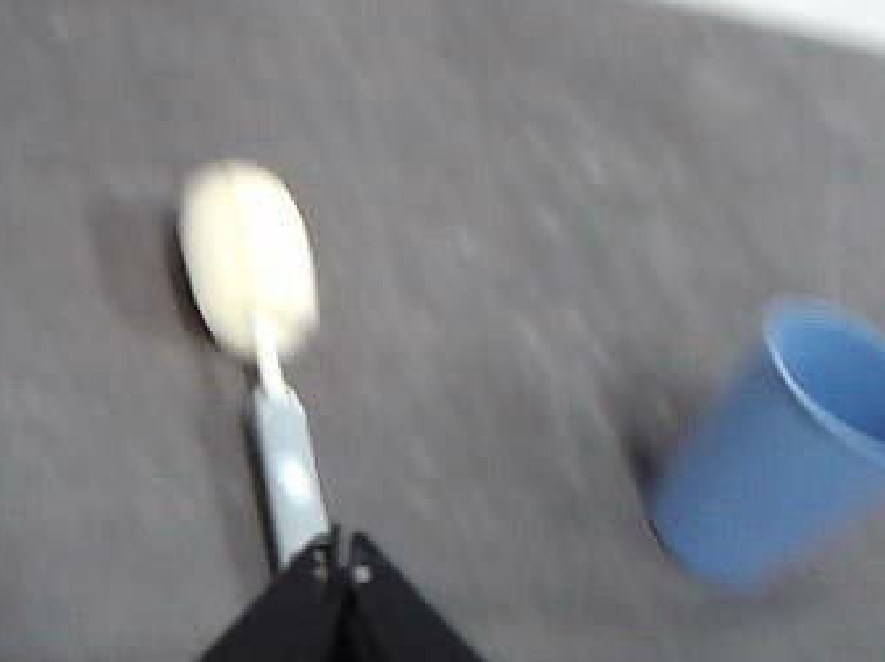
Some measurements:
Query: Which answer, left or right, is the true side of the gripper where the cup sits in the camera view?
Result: Right
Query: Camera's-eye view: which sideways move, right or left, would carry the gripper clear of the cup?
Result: Left
